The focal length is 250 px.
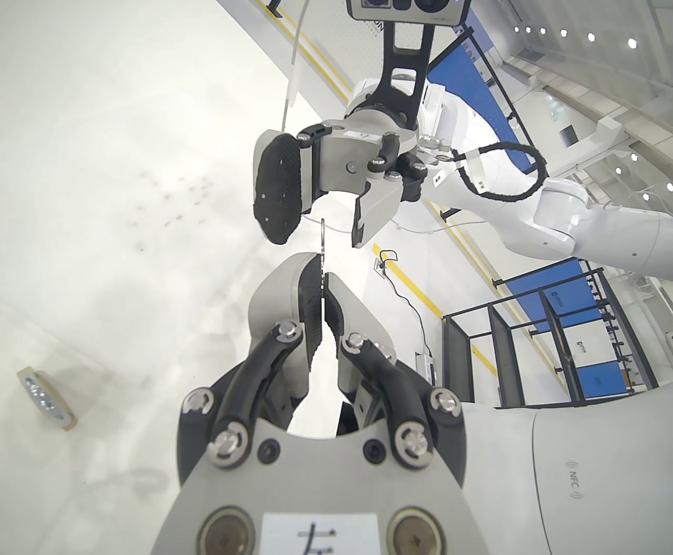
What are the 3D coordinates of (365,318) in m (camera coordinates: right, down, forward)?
(0.016, 0.017, 0.106)

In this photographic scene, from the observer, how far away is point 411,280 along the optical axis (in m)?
2.233

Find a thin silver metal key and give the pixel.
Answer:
[323,242]

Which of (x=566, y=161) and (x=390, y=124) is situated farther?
(x=566, y=161)

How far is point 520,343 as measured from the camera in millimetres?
4162

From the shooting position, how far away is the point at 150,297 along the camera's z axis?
0.215 metres

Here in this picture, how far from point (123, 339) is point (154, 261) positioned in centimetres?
7.3

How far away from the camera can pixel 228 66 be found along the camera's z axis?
0.401 m

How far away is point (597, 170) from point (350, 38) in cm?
373.4

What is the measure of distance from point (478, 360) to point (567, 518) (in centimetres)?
286.3

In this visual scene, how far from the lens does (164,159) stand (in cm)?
26.7

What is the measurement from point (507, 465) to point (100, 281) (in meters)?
0.483

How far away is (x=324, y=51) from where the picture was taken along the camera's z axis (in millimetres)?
2435

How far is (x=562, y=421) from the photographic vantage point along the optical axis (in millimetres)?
299

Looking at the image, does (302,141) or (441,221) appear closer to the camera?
(302,141)

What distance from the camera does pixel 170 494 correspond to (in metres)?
0.178

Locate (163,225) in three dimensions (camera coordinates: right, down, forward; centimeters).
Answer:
(-16.2, -5.2, 24.3)

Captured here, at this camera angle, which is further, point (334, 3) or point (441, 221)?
point (441, 221)
